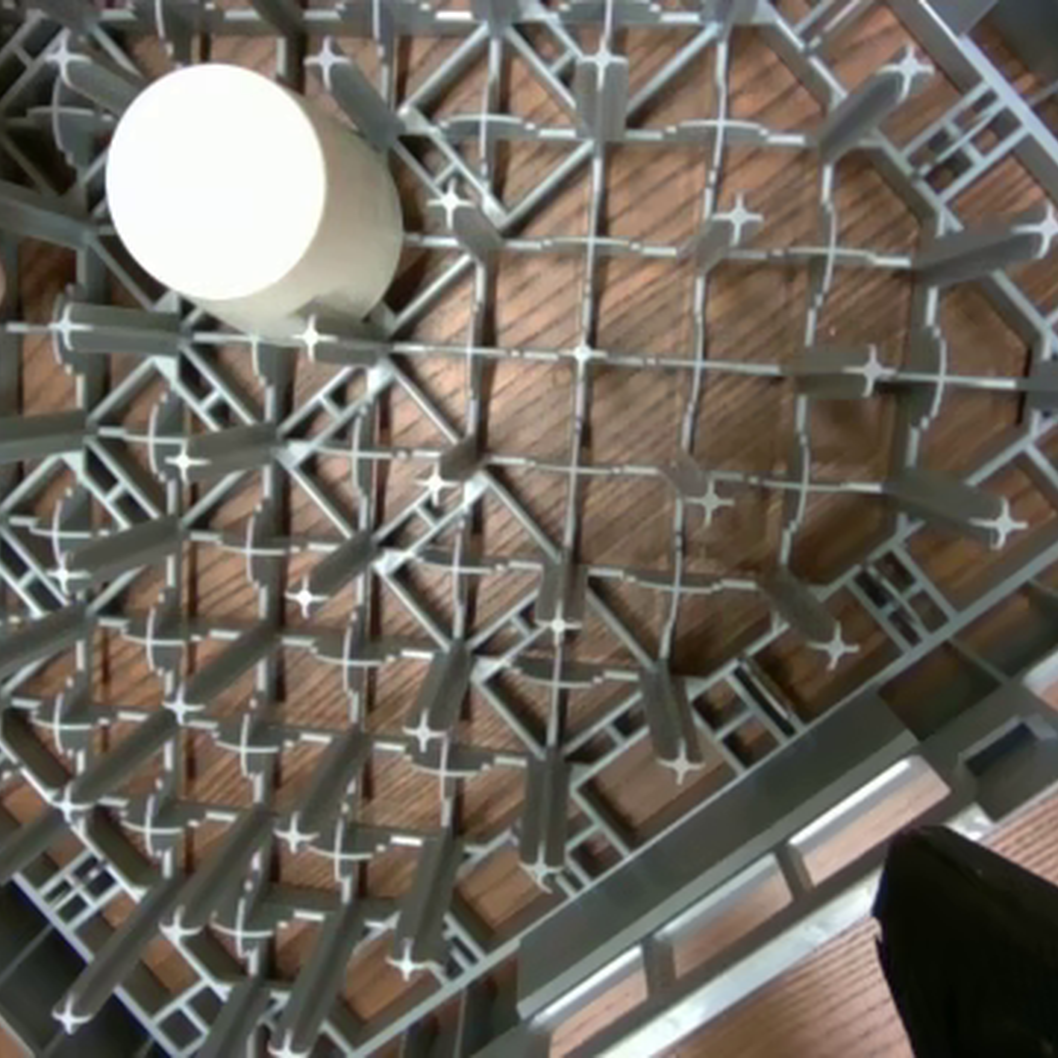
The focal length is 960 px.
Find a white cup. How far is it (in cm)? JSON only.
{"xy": [254, 207], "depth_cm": 23.9}
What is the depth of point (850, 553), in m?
0.33
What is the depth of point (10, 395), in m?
0.37
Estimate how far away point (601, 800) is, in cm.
36.1
